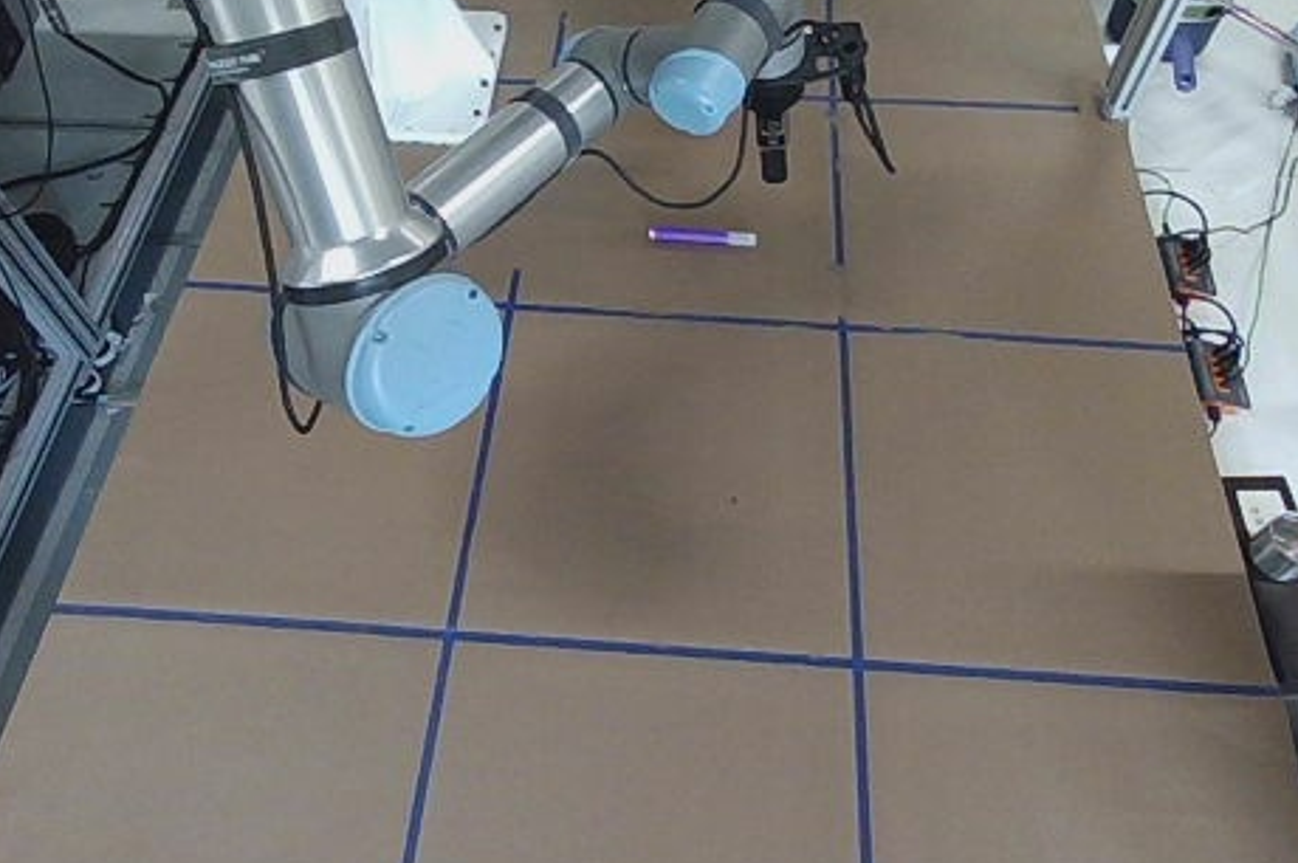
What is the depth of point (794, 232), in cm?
132.1
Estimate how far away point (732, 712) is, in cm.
98.2
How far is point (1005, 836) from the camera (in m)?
0.920
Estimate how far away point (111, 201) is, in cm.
231.4
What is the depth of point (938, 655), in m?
1.011
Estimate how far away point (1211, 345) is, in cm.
130.6
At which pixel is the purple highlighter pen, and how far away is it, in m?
(658, 232), 1.315 m
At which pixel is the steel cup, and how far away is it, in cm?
(1288, 548), 108.4 cm
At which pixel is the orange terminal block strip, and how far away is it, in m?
(1214, 359), 1.295 m
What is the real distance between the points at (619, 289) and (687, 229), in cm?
12.5
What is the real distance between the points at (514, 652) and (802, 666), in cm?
27.9
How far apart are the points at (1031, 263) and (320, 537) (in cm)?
89.9
